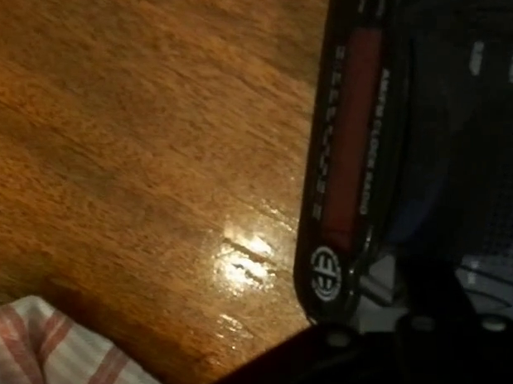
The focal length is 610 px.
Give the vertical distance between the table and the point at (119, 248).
0.000 m
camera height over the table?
0.224 m
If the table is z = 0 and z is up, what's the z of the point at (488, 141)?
0.050 m
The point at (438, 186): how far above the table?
0.050 m
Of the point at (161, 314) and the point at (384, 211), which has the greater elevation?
The point at (384, 211)
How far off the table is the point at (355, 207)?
0.046 m
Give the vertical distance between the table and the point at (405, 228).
0.051 m
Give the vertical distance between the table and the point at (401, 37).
0.048 m
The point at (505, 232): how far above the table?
0.050 m
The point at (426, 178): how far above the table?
0.050 m
